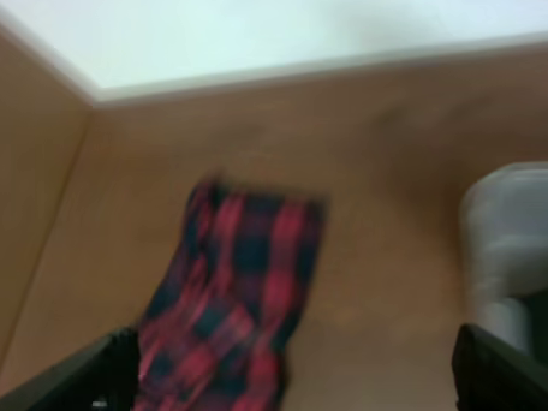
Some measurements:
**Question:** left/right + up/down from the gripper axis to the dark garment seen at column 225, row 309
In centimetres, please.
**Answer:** left 7.3, then down 23.9

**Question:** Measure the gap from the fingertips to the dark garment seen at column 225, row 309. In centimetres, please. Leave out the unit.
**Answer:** 38.3

